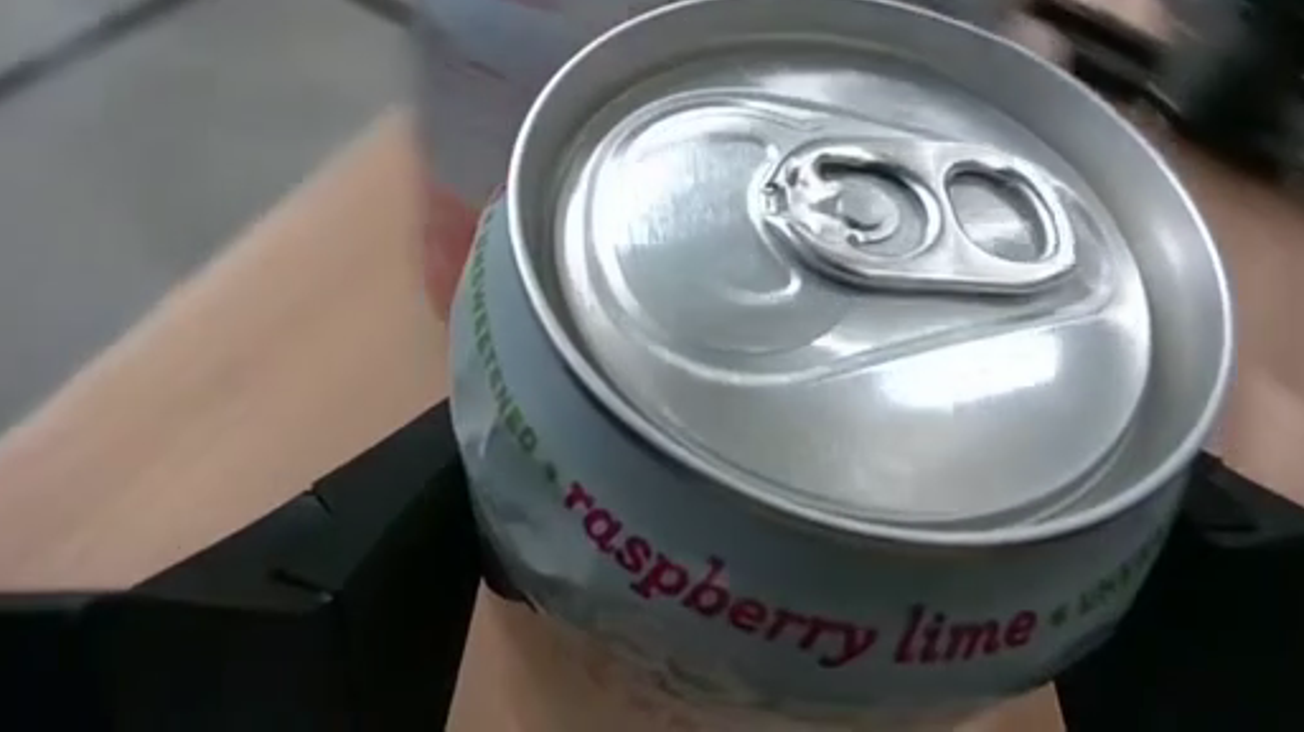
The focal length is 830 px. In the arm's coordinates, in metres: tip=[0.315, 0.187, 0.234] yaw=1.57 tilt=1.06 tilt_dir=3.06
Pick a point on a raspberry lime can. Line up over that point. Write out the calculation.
Raspberry lime can: pixel (835, 349)
Where the gripper would land: (709, 424)
Error right in the image ~ 0.002 m
Error up in the image ~ -0.017 m, ignoring height (the point only appears above the landing spot because of the viewpoint)
Image right, in the arm's axes = (cos(yaw), sin(yaw)) = (cos(1.57), sin(1.57)) = (0.001, 1.000)
Image up, in the arm's axes = (-sin(yaw), cos(yaw)) = (-1.000, 0.001)
Move = error right * image right + error up * image up = 0.002 * (0.001, 1.000) + (-0.017) * (-1.000, 0.001) = (0.017, 0.002) m
Target = tip + move = (0.315, 0.187) + (0.017, 0.002) = (0.332, 0.189) m
Distance to move = sqrt(0.017**2 + 0.002**2) = 0.017 m
Lined up already (within 0.02 m)? 0.017 < 0.02, so yes
